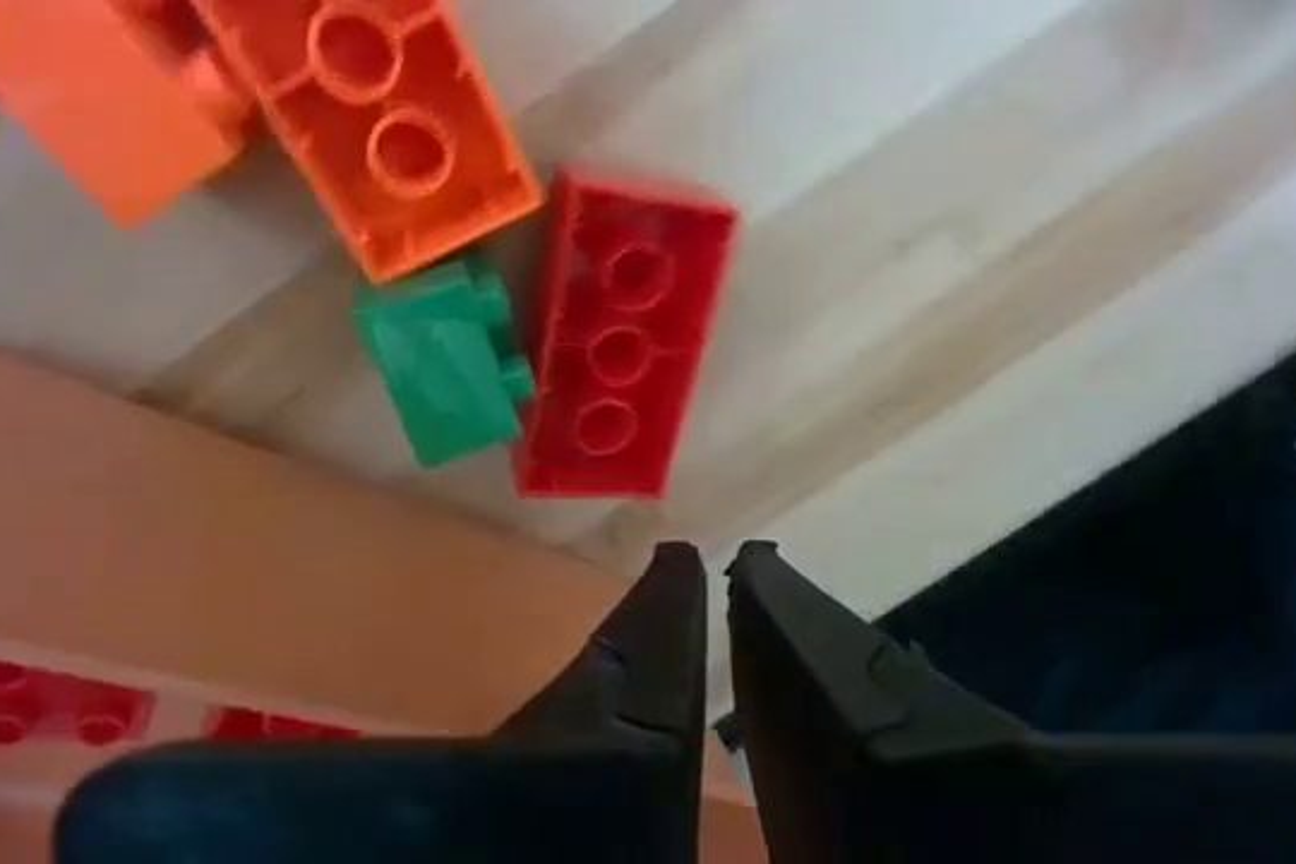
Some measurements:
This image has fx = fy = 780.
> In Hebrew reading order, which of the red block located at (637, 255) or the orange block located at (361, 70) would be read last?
The orange block.
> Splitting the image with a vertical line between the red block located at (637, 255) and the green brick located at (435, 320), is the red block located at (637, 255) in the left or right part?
Right.
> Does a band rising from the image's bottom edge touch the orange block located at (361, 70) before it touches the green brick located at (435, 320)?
No.
